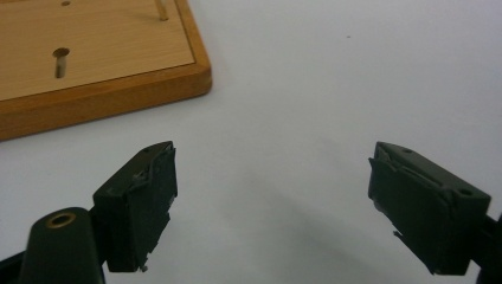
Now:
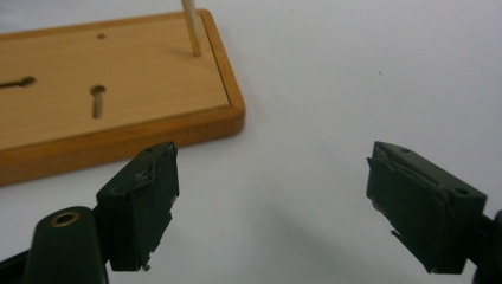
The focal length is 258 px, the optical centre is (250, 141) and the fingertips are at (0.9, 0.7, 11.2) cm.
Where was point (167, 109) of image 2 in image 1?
[132, 68]
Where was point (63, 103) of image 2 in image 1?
[24, 65]
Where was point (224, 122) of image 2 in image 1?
[190, 79]
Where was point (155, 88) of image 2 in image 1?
[120, 49]
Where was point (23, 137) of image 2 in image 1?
out of view
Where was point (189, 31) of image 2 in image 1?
out of view
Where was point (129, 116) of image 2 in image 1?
[93, 75]
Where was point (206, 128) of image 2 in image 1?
[172, 85]
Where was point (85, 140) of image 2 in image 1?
[48, 98]
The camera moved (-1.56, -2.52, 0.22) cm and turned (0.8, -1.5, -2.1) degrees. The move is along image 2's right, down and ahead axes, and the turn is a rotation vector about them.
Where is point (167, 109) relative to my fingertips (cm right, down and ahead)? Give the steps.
In image 1: (132, 68)
Lens distortion: small
Without the rotation = (132, 68) rotated by (-0.8, 1.5, 2.1) degrees = (143, 69)
Parallax in y = 69 − 109 = -40 px
Pixels from centre = 69 − 141 = -72 px
Depth = (focal length × move down − pixels from centre × move ahead) / parallax = (258 × (-2.52) − (-72) × 0.22) / (-40) = (-650.16 − (-15.84)) / (-40) = -634.32 / (-40) = 15.9 cm
Right of the camera = (x − centre x) × depth / focal length = (167 − 250) × 15.9 / 258 = -5.1 cm
Down from the camera = (y − centre y) × depth / focal length = (109 − 141) × 15.9 / 258 = -2.0 cm
From the fingertips = (right, down, depth) − fingertips = (-5.1, -2.0, 15.9) − (0.9, 0.7, 11.2) = (-6.0, -2.7, 4.7) cm
If I closed now, would that point be between the fingertips? no
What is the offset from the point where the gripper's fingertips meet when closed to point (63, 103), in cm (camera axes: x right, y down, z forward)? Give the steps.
In image 1: (24, 65)
Lens distortion: small
Without the rotation = (24, 65) rotated by (-0.8, 1.5, 2.1) degrees = (39, 63)
Parallax in y = 63 − 103 = -40 px
Pixels from centre = 63 − 141 = -78 px
Depth = (focal length × move down − pixels from centre × move ahead) / parallax = (258 × (-2.52) − (-78) × 0.22) / (-40) = (-650.16 − (-17.16)) / (-40) = -633 / (-40) = 15.8 cm
Right of the camera ≈ -11.6 cm
Down from the camera ≈ -2.4 cm
From the fingertips = (right, down, depth) − fingertips = (-11.6, -2.4, 15.8) − (0.9, 0.7, 11.2) = (-12.5, -3.1, 4.6) cm
If I closed now, would that point be between the fingertips? no
